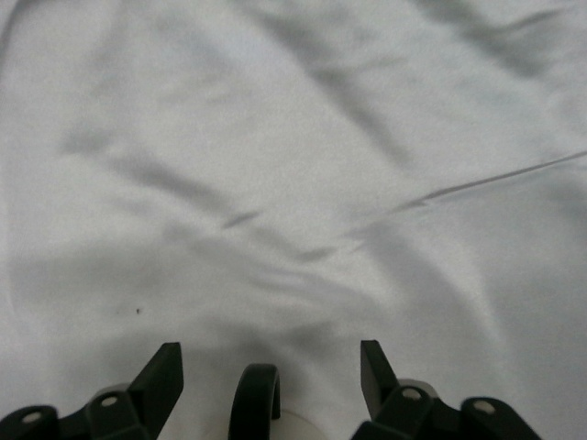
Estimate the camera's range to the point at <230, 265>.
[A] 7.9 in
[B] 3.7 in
[A]

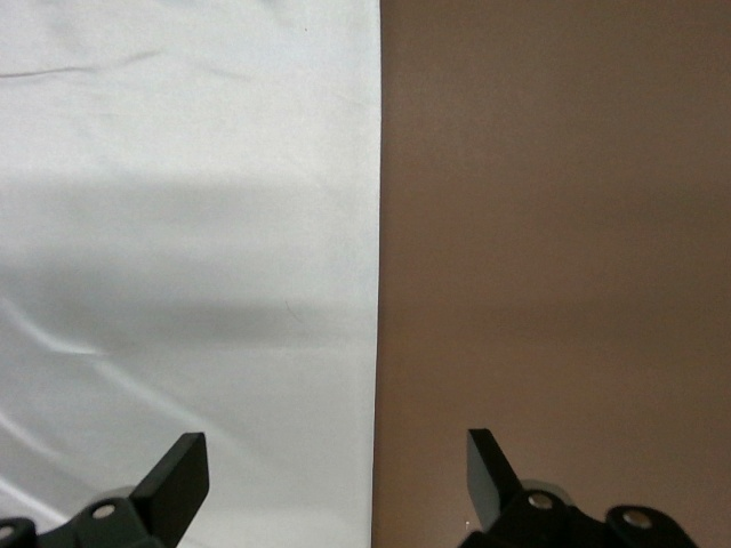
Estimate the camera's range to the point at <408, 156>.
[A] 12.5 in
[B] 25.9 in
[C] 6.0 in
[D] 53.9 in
[A]

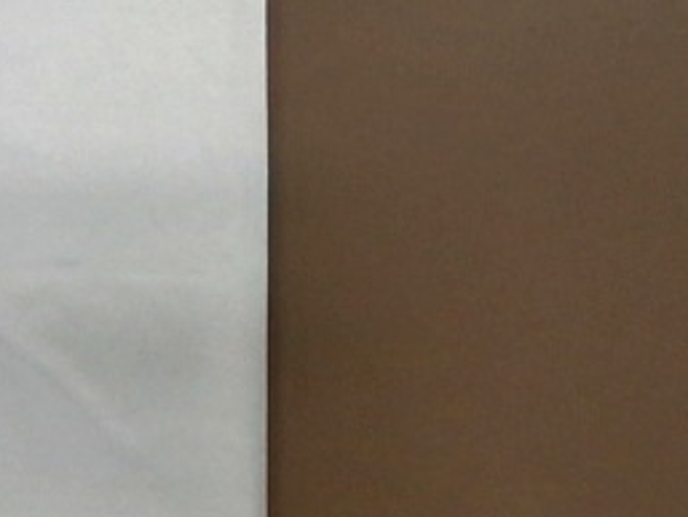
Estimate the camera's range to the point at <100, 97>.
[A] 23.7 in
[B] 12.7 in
[A]

